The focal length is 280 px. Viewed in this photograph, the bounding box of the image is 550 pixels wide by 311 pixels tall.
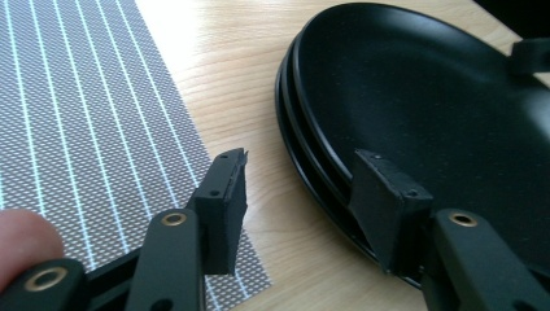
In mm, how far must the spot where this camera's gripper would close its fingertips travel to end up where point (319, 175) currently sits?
18

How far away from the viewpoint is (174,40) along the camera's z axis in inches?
7.81

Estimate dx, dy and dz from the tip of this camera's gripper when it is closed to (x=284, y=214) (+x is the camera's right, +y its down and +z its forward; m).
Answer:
(-0.005, 0.025, 0.037)

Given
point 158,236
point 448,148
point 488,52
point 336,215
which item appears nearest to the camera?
point 158,236

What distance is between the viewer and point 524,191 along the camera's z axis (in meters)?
0.181

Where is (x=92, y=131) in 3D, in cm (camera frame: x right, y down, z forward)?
(-9.4, -1.2, 14.4)

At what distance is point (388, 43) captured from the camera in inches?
8.60

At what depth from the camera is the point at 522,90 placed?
0.220 meters

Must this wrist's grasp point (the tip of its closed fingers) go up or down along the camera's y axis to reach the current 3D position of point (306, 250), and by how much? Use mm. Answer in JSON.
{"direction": "down", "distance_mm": 42}

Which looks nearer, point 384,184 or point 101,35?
point 384,184

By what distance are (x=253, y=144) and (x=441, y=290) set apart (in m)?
0.122

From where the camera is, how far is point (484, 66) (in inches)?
8.92

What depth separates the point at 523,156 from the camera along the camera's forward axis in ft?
0.649

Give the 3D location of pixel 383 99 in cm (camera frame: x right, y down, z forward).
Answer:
(7.7, -3.9, 19.8)

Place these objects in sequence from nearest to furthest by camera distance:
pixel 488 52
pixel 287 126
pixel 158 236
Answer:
1. pixel 158 236
2. pixel 287 126
3. pixel 488 52

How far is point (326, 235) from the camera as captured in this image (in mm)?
149

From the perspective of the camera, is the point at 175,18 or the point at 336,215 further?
the point at 175,18

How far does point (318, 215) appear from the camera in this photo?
15.4 cm

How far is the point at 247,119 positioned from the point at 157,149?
0.057 meters

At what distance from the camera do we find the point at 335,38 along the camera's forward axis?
0.636 feet

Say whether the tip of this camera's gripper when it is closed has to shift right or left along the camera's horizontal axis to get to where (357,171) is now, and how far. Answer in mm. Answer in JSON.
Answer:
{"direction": "right", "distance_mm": 18}

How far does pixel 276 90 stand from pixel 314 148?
4.8 centimetres

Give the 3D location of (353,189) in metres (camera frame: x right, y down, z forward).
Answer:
(0.028, 0.012, 0.099)

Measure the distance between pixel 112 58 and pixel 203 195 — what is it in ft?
0.486

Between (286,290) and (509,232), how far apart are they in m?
0.135

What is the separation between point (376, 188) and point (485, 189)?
143 millimetres

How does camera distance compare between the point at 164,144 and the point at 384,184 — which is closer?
the point at 384,184
